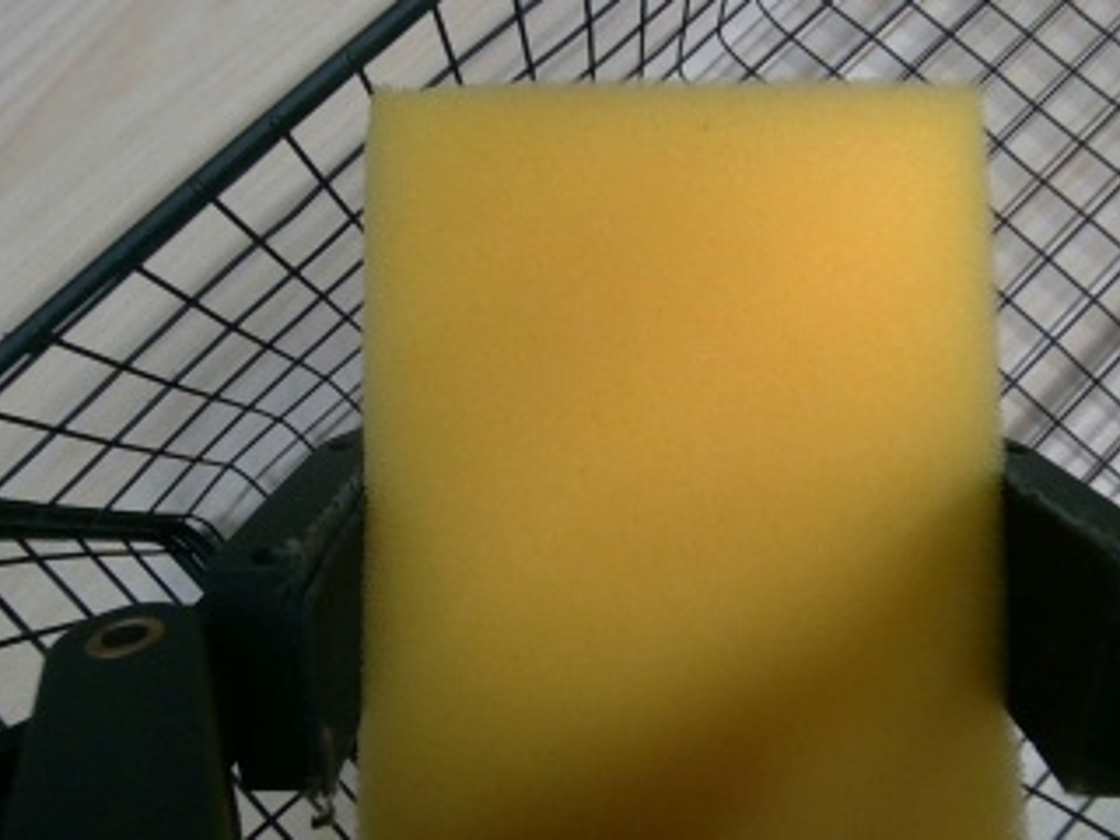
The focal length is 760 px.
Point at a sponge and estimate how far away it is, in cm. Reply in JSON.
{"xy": [680, 474], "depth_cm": 7.7}
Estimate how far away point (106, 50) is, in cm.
18.0
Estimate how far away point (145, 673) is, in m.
0.059
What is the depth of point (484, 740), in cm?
7.5
